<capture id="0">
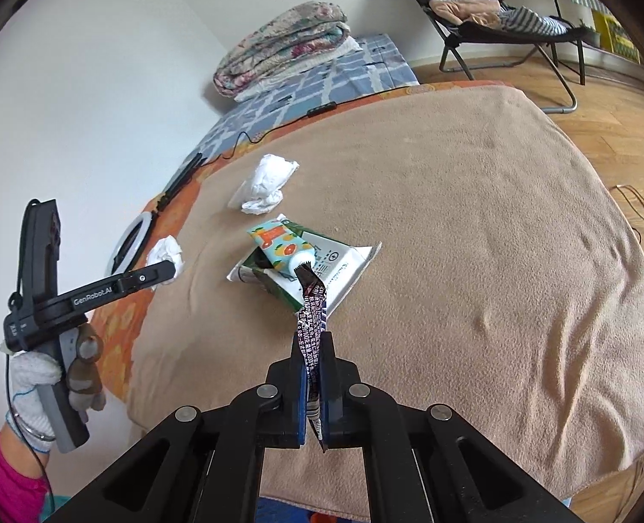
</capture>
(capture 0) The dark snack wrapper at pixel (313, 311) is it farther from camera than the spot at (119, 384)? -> no
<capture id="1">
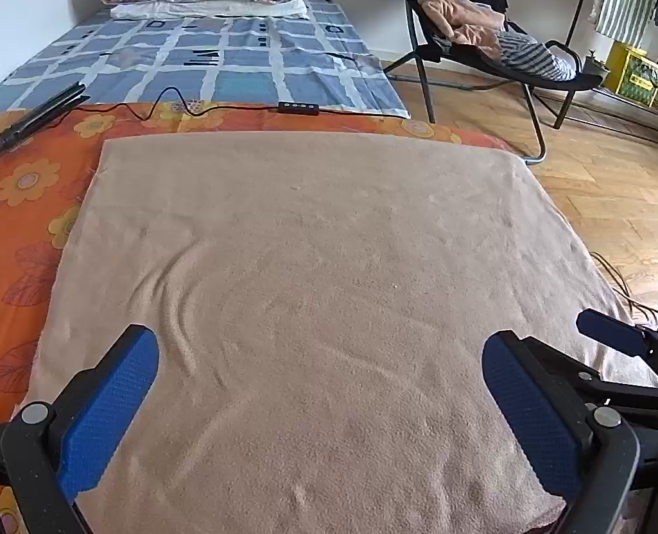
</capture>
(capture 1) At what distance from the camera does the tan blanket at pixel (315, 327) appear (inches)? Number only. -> 13.7
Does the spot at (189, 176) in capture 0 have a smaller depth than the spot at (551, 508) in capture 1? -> no
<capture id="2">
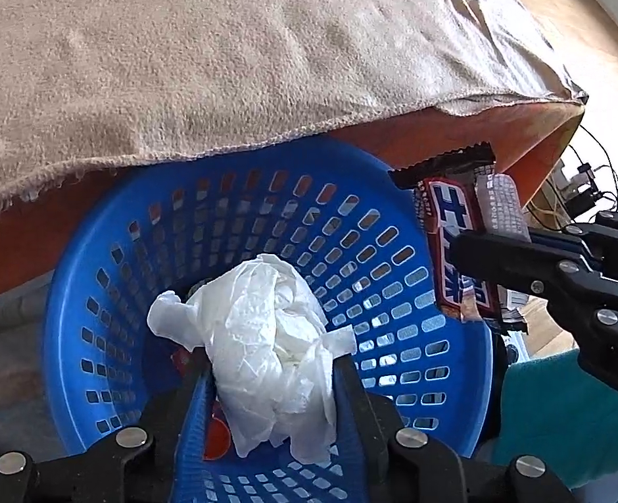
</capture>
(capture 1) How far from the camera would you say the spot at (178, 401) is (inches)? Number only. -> 11.0
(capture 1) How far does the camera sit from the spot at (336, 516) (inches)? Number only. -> 9.6
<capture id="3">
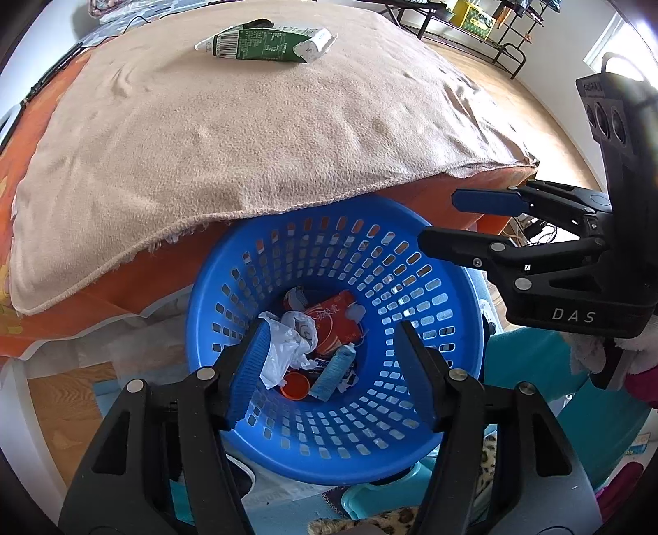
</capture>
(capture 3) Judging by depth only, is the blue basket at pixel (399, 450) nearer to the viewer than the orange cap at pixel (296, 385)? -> yes
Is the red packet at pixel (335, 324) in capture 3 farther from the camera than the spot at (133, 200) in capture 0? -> no
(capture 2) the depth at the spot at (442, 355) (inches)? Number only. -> 10.1
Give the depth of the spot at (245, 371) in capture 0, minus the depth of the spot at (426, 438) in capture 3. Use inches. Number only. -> 2.5
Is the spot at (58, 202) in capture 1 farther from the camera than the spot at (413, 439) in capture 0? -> yes
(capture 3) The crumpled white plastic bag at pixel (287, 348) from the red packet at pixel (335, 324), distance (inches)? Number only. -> 3.6
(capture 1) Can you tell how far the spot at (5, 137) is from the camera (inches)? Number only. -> 17.0
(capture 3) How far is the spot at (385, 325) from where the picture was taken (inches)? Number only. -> 14.5
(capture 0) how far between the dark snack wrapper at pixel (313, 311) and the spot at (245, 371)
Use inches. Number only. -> 6.2
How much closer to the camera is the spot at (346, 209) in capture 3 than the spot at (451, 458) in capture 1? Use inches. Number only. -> 1.9
